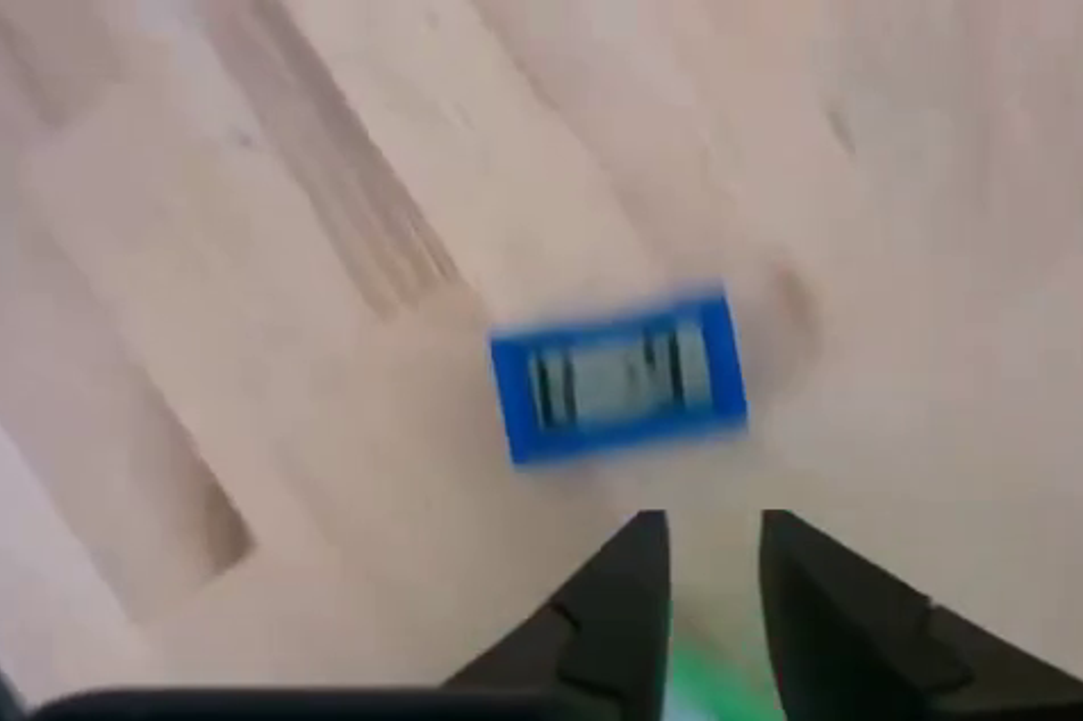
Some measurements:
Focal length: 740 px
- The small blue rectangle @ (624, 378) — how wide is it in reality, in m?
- 0.033 meters, roughly.
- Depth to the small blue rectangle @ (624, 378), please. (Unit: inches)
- Estimated at 7.5 inches.
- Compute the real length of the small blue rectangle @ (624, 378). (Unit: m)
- Maybe 0.062 meters.
